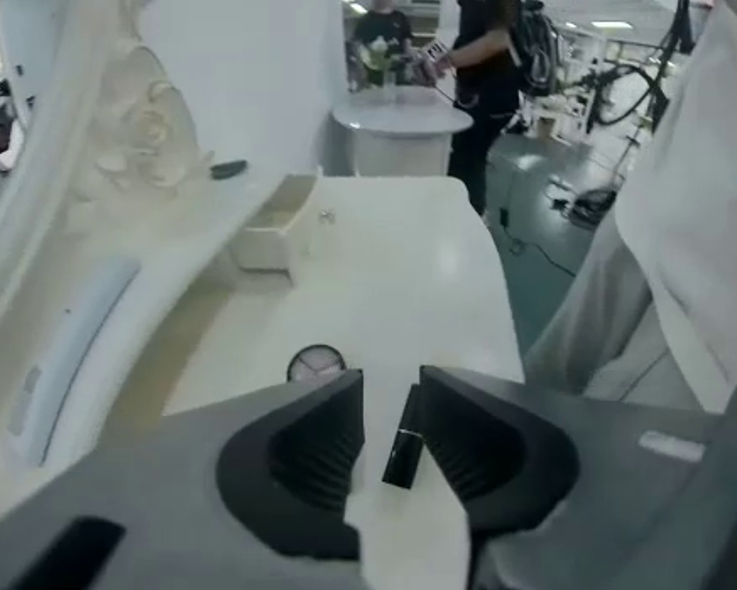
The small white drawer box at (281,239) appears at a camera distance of 24.5 cm.
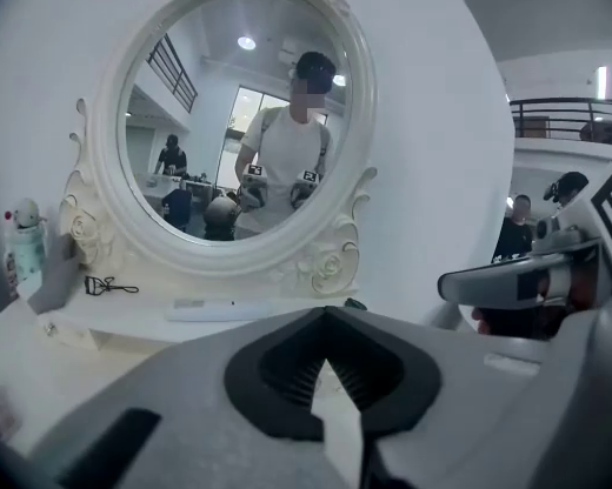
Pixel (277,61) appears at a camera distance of 24.9 cm.
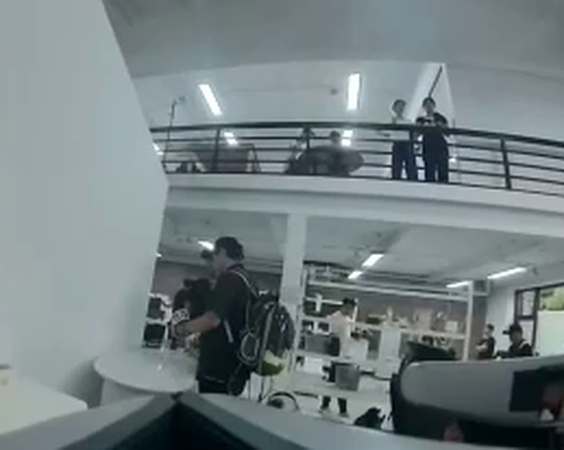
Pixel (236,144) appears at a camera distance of 472.6 cm.
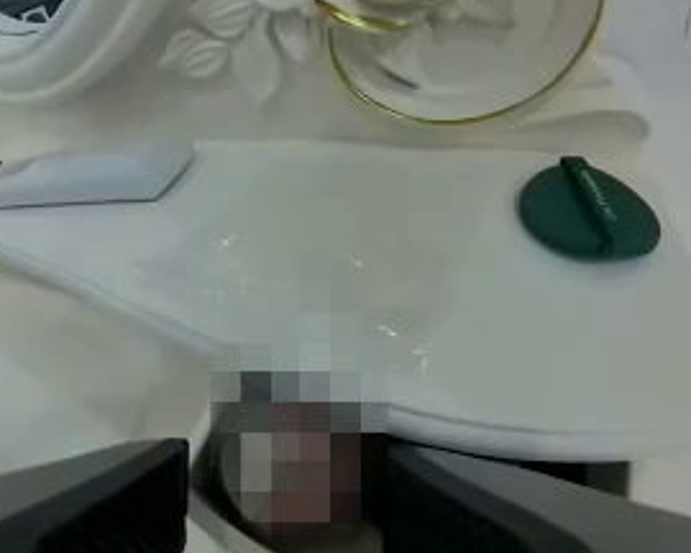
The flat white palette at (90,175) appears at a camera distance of 18.8 cm.
